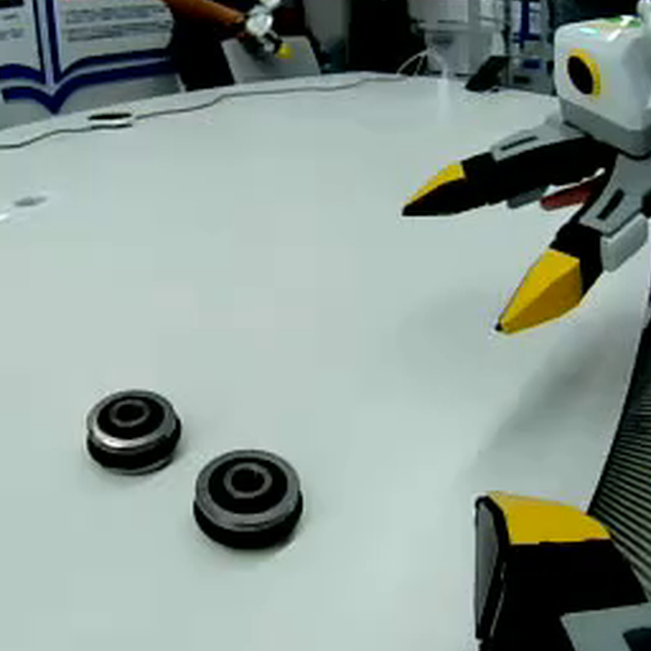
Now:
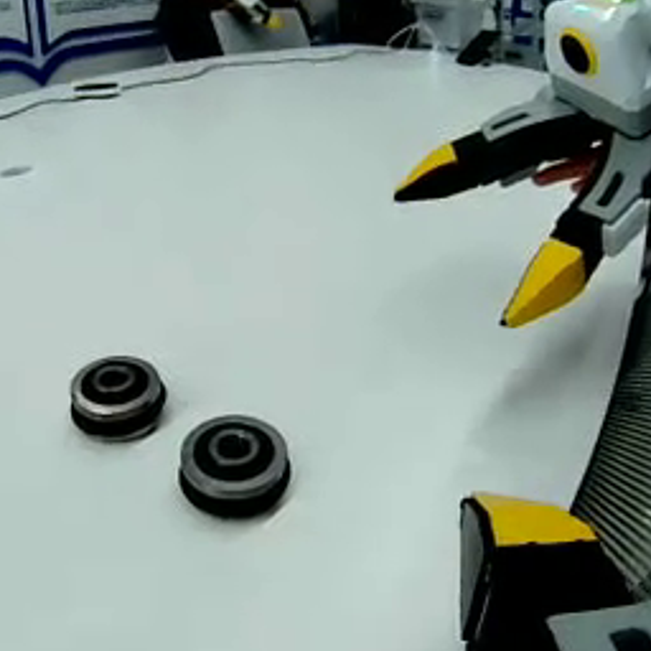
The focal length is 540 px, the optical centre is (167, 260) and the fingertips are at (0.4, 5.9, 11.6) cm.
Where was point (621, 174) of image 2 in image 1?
[622, 191]
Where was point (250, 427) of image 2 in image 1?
[263, 462]
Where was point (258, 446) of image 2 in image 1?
[271, 479]
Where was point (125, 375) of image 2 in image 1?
[141, 409]
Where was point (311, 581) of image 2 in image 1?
[322, 607]
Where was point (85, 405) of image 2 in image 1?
[100, 438]
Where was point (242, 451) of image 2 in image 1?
[256, 484]
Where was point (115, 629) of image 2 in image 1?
out of view
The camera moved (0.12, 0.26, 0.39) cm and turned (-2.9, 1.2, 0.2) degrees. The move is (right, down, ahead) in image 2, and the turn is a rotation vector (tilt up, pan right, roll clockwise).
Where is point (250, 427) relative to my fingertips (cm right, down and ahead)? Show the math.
Match in image 1: (263, 462)
Lens distortion: too large to triangulate
Depth ≈ 21.1 cm
Right of the camera ≈ 3.4 cm
Down from the camera ≈ 6.8 cm
From the fingertips = (right, down, depth) - fingertips = (3.4, 6.8, 21.1) - (0.4, 5.9, 11.6) = (3.0, 0.9, 9.5) cm
Would the fingertips close on that exact spot? no
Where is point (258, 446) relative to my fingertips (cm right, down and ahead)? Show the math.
Match in image 1: (271, 479)
Lens distortion: too large to triangulate
Depth ≈ 19.8 cm
Right of the camera ≈ 3.5 cm
Down from the camera ≈ 7.2 cm
From the fingertips = (right, down, depth) - fingertips = (3.5, 7.2, 19.8) - (0.4, 5.9, 11.6) = (3.1, 1.3, 8.2) cm
Would the fingertips close on that exact spot? no
